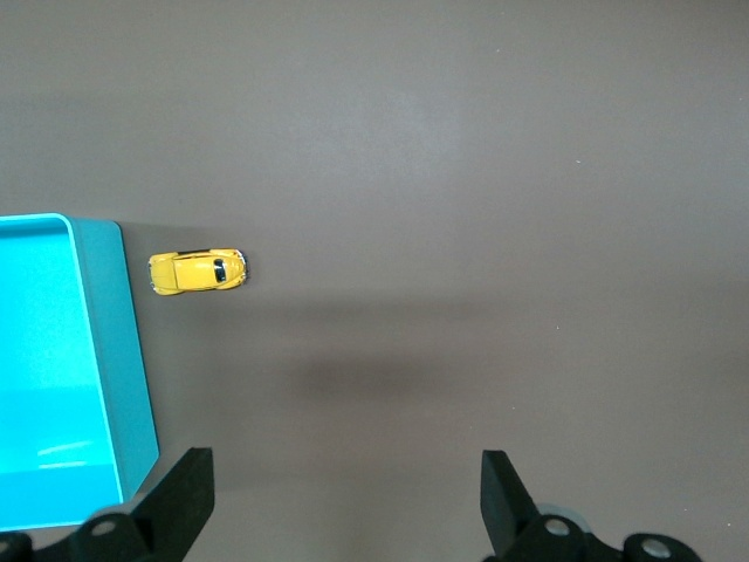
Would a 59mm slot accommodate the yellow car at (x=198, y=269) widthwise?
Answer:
Yes
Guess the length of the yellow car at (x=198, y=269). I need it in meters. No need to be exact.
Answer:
0.11m
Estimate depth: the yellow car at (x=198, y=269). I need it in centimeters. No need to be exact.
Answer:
50cm
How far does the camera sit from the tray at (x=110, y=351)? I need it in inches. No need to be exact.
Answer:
18in
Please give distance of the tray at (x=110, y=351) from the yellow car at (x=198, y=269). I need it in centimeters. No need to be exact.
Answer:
12cm
